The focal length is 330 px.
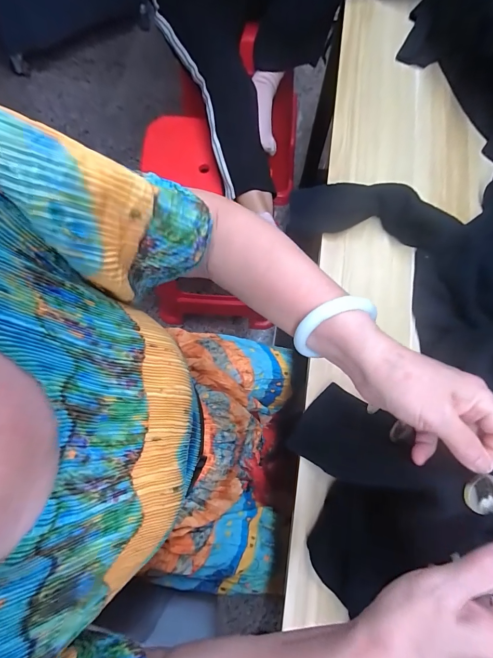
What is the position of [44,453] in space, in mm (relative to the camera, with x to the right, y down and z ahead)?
(-114, 73, 187)

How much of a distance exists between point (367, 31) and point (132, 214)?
0.71 metres

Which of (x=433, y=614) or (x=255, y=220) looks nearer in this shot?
(x=433, y=614)

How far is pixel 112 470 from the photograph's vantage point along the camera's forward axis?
22.8 centimetres

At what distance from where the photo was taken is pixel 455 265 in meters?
0.46

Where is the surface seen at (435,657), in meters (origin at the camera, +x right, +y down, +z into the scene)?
(0.105, 0.183, 0.160)

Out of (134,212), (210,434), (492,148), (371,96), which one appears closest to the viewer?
(134,212)

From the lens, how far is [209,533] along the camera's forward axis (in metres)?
0.48

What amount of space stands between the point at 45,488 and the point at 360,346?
8.68 inches

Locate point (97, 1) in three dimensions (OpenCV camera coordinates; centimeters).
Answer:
(-57.2, -125.5, 148.7)

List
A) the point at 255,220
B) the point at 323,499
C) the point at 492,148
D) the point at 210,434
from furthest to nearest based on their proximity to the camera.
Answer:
the point at 492,148
the point at 210,434
the point at 323,499
the point at 255,220

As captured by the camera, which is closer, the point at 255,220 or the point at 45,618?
the point at 45,618

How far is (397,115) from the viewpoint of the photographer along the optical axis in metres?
0.60

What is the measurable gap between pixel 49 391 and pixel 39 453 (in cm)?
3.5

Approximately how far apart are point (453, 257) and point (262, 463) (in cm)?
58.4

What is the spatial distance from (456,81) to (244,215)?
54.7cm

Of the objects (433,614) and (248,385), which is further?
(248,385)

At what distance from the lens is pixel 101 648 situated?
0.739ft

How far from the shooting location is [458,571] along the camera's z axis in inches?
7.01

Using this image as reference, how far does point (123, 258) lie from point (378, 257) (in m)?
0.40

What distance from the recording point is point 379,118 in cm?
61.7

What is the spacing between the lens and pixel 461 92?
594mm

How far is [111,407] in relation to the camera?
0.23 m
